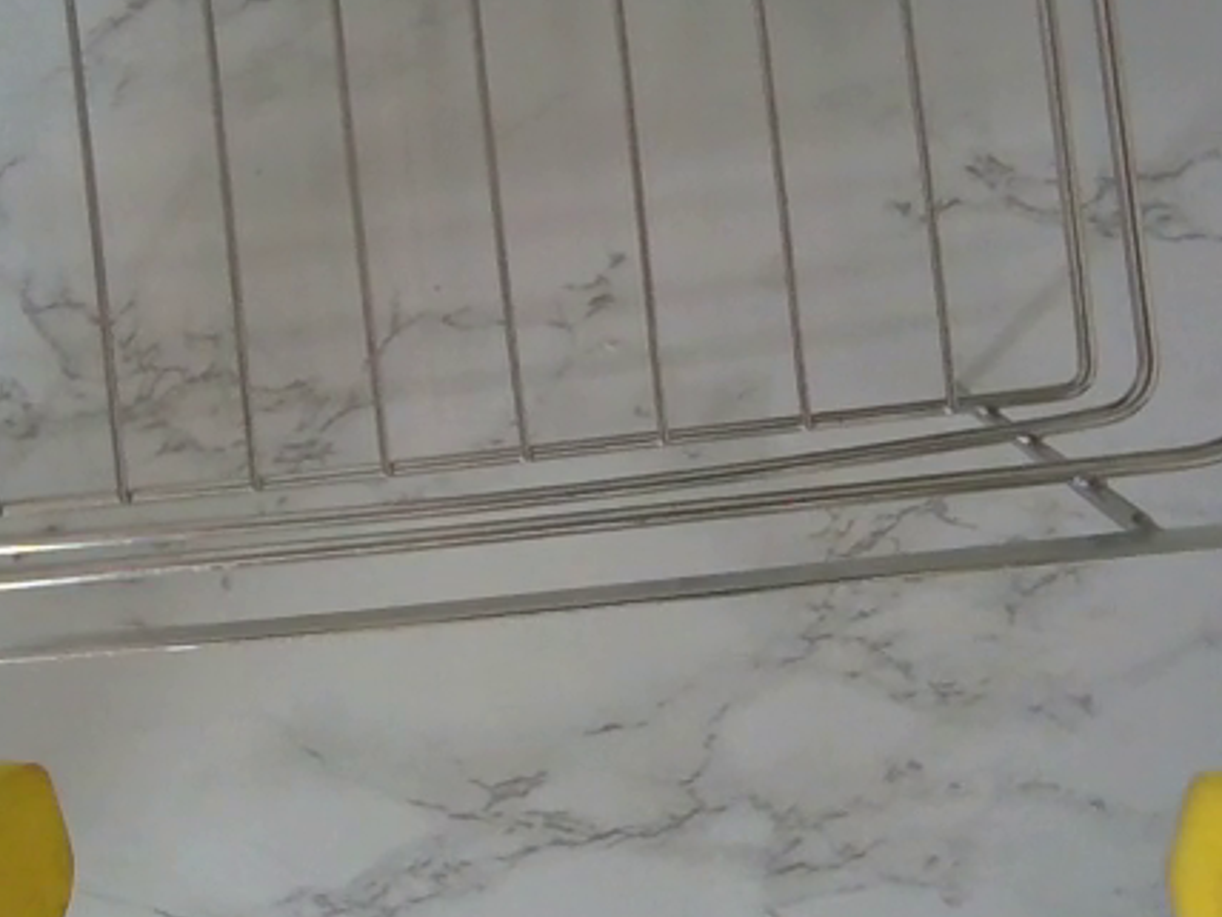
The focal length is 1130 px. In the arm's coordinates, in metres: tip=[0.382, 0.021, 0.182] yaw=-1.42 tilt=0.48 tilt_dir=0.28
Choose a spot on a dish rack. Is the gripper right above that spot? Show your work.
Dish rack: pixel (501, 169)
Going straight down, the gripper lands at: (670, 578)
Gap right in the image ~ -0.040 m
Gap up in the image ~ 0.095 m
Image right, in the arm's axes = (cos(yaw), sin(yaw)) = (cos(-1.42), sin(-1.42)) = (0.150, -0.989)
Image up, in the arm's axes = (-sin(yaw), cos(yaw)) = (0.989, 0.150)
Move = gap right * image right + gap up * image up = -0.040 * (0.150, -0.989) + 0.095 * (0.989, 0.150) = (0.088, 0.054) m
New position = tip + move = (0.382, 0.021) + (0.088, 0.054) = (0.470, 0.075) m
Distance to move = sqrt(0.088**2 + 0.054**2) = 0.103 m
Lined up (within 0.02 m)? 0.103 >= 0.02, so no
